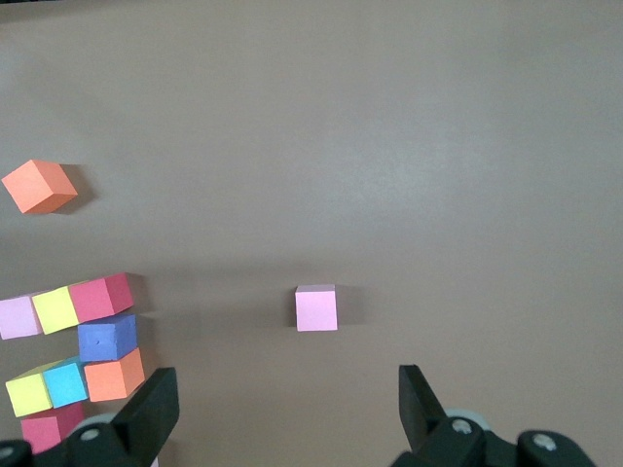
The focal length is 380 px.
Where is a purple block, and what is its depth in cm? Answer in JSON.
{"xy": [18, 315], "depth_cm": 59.1}
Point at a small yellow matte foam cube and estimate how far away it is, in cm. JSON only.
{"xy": [26, 389], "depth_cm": 59.0}
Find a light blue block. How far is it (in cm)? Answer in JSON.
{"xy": [65, 381], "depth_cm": 59.0}
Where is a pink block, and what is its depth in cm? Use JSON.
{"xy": [316, 308], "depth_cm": 56.2}
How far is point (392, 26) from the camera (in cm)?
58.9
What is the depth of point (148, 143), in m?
0.622
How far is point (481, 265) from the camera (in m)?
0.605
